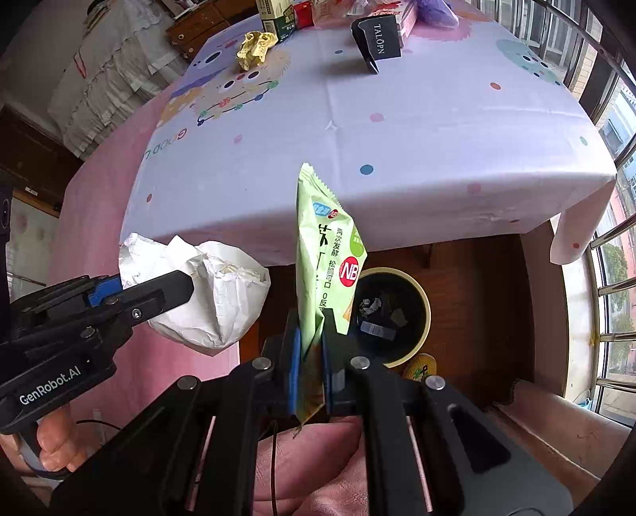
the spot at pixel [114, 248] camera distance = 55.3cm
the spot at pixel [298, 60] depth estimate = 27.0cm
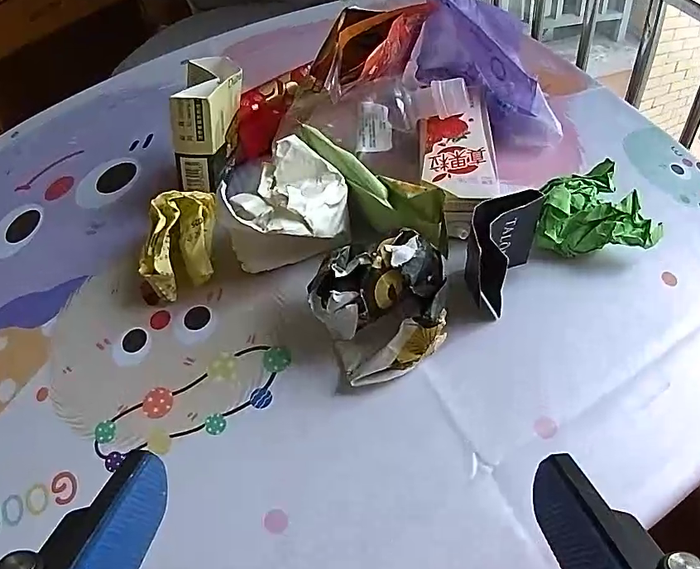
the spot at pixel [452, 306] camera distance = 31.6cm
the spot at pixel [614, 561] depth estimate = 6.8cm
